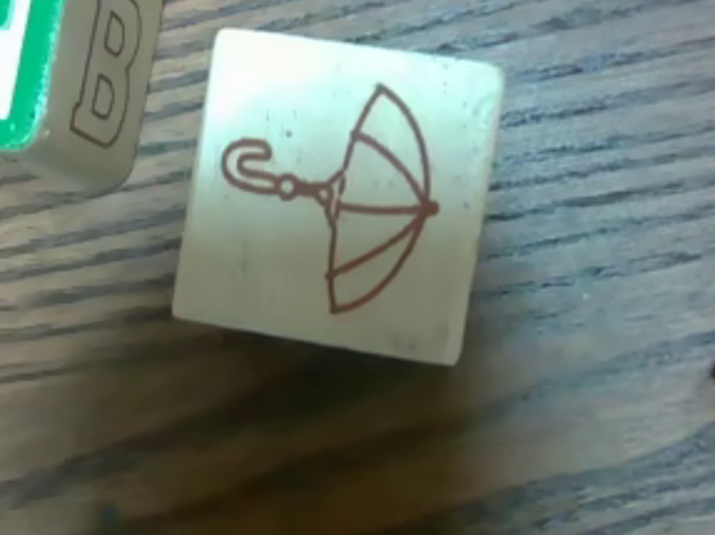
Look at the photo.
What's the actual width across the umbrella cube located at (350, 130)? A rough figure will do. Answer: Around 3 centimeters
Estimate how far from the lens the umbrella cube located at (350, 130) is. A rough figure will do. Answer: Around 8 centimeters
